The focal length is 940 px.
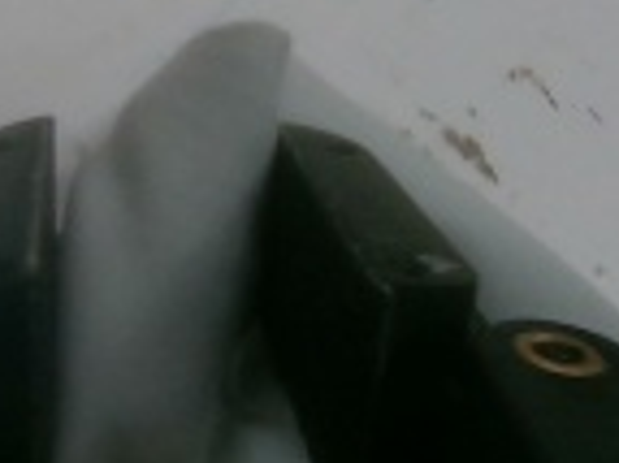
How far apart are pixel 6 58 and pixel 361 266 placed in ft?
0.436

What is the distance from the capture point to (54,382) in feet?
0.283

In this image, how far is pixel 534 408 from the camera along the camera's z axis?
73mm

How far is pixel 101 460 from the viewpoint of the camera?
91mm

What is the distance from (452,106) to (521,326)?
16.5 centimetres

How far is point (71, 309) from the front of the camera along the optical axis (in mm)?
92

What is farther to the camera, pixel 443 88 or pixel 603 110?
pixel 603 110

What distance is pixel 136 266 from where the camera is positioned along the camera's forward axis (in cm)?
9.6

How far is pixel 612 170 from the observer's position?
0.259 meters

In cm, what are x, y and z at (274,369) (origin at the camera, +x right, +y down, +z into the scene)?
(-0.4, 1.5, 10.2)

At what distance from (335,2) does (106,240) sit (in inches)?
6.18

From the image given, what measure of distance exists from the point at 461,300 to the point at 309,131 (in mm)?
37

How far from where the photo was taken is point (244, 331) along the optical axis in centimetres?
10.4

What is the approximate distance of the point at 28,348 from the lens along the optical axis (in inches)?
3.00

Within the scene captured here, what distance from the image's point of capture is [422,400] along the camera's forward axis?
8.3 centimetres

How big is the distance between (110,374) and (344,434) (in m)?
0.023

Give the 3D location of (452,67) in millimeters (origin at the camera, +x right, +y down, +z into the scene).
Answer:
(34, -41, 249)

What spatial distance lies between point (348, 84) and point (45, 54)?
0.240ft

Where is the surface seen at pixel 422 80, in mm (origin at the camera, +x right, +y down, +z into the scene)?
(26, -37, 242)
